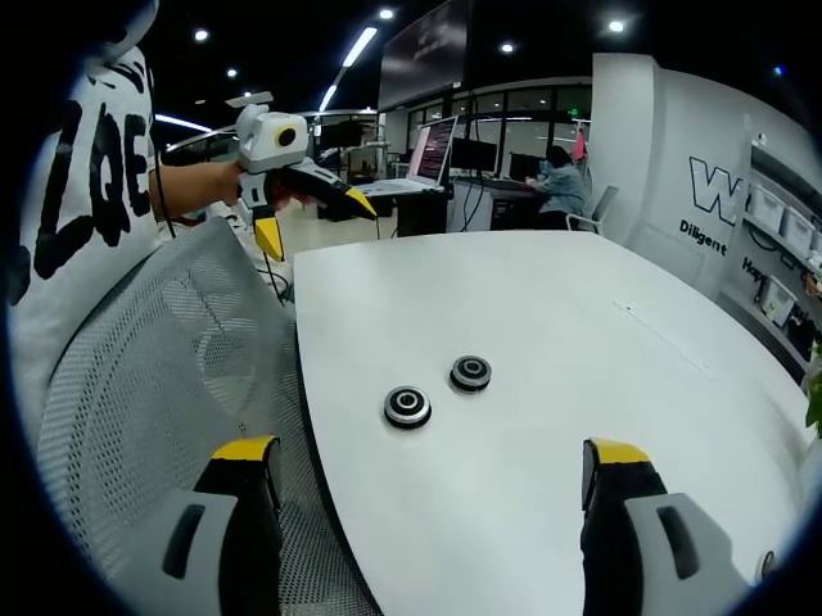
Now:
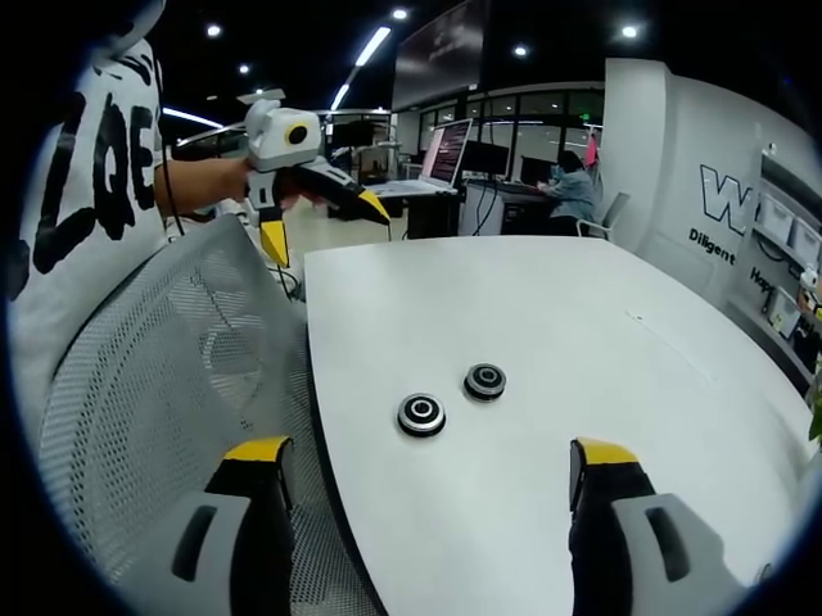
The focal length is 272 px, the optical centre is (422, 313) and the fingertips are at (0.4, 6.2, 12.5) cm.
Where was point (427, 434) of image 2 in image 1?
[413, 426]
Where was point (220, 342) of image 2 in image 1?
[213, 344]
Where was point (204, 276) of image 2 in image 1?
[196, 278]
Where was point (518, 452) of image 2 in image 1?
[505, 443]
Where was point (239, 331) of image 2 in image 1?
[231, 334]
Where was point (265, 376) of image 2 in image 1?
[258, 377]
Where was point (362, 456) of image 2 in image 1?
[351, 449]
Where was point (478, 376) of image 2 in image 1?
[463, 368]
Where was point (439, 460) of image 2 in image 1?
[427, 452]
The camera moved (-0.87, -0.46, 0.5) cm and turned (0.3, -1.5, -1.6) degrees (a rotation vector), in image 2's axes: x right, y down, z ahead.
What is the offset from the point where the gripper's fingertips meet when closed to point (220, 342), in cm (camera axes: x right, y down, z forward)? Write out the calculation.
In image 1: (213, 344)
Lens distortion: too large to triangulate
Estimated depth ≈ 19.6 cm
Right of the camera ≈ -18.5 cm
Down from the camera ≈ 2.6 cm
Offset = (right, down, depth) − fingertips = (-18.5, 2.6, 19.6) − (0.4, 6.2, 12.5) = (-18.9, -3.6, 7.1) cm
Between the fingers? no
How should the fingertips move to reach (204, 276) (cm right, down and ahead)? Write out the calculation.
In image 1: (196, 278)
Lens distortion: too large to triangulate
Estimated depth ≈ 19.8 cm
Right of the camera ≈ -21.1 cm
Down from the camera ≈ -3.6 cm
Offset = (right, down, depth) − fingertips = (-21.1, -3.6, 19.8) − (0.4, 6.2, 12.5) = (-21.5, -9.8, 7.3) cm
Between the fingers? no
